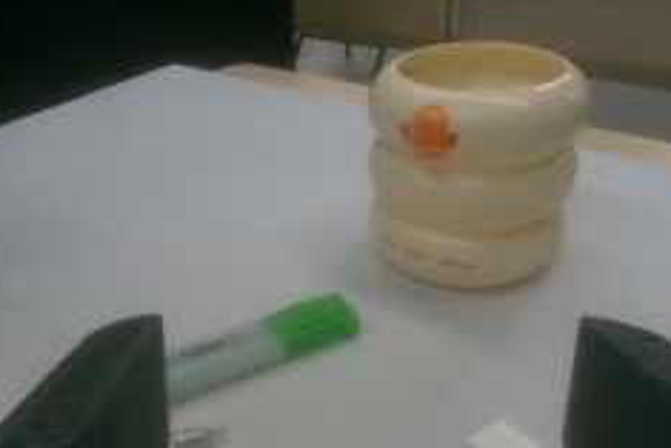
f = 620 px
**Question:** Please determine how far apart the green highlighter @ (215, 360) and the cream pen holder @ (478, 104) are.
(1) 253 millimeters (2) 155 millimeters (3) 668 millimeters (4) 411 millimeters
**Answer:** 2

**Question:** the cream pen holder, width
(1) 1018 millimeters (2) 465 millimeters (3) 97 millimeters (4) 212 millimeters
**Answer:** 3

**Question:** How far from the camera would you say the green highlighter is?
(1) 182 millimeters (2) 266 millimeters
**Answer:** 2

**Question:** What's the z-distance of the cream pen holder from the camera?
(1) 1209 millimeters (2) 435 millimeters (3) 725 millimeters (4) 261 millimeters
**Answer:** 4

